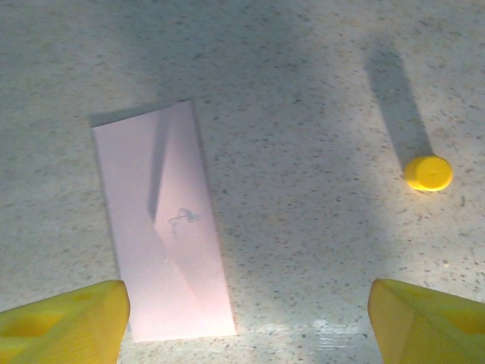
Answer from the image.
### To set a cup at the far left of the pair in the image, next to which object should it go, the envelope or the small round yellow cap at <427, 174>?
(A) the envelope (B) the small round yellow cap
(A)

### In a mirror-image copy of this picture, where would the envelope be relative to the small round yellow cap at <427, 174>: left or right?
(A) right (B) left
(A)

